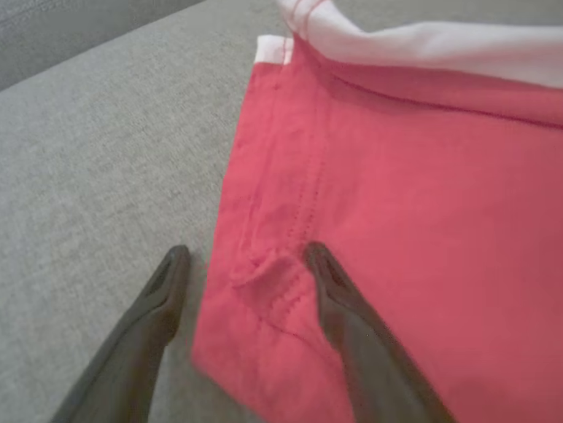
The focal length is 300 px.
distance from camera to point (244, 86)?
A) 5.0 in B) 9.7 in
A)
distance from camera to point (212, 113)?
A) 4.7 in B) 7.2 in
A)
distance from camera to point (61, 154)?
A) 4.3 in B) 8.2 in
A)
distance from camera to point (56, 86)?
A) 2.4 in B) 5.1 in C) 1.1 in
B)
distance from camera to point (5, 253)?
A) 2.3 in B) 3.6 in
B)
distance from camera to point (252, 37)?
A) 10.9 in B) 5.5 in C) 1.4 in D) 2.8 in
B)
